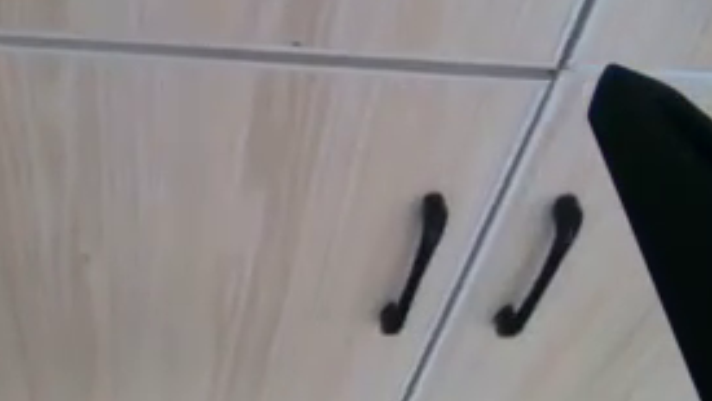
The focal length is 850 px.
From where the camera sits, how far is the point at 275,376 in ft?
2.319

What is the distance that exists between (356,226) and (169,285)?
0.141 meters

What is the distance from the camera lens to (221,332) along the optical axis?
0.644 metres

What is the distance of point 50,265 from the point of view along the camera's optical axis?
0.552 meters

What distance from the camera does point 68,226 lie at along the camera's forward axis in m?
0.517

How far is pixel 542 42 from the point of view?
43.0cm

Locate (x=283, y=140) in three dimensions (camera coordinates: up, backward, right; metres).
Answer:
(0.033, -0.469, -0.041)

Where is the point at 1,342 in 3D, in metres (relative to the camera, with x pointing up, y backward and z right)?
(-0.112, -0.636, -0.275)

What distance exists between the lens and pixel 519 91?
1.498 ft

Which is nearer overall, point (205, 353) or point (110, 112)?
point (110, 112)

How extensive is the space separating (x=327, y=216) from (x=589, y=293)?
0.215 meters

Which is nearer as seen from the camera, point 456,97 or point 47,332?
point 456,97

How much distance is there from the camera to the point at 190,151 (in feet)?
1.534

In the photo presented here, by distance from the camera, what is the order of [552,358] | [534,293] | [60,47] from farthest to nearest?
[552,358], [534,293], [60,47]

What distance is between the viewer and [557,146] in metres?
0.500

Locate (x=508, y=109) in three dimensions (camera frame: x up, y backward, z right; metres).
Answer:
(0.049, -0.468, 0.078)

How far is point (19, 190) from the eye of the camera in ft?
1.584

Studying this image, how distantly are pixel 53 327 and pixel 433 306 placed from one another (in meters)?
0.280

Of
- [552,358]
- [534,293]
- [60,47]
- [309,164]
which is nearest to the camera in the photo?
[60,47]

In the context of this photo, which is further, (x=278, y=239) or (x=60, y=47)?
(x=278, y=239)

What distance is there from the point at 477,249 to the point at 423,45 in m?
0.195

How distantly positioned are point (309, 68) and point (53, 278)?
10.23 inches

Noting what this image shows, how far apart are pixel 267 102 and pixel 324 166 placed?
64mm
